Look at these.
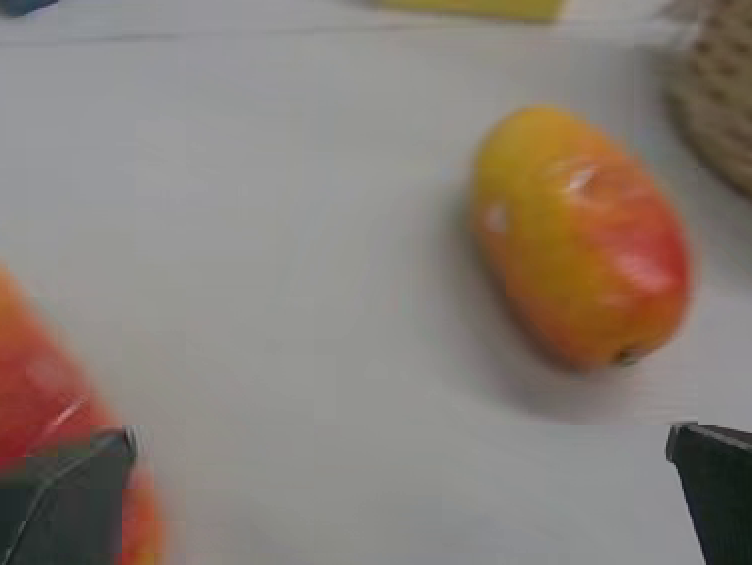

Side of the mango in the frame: right.
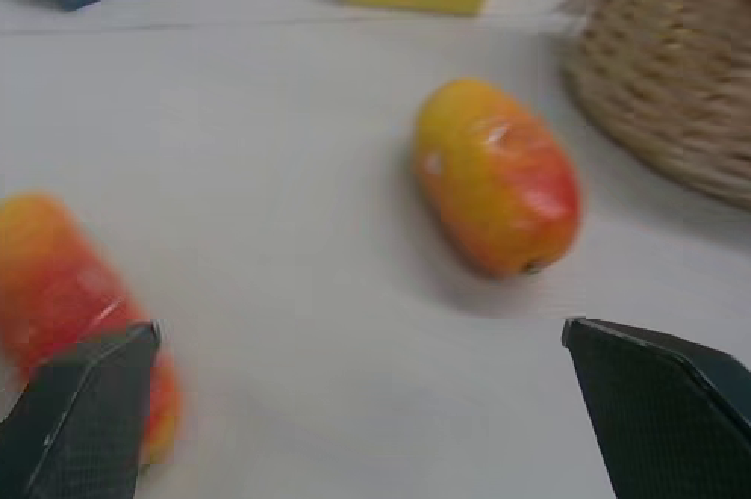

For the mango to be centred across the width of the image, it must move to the left.
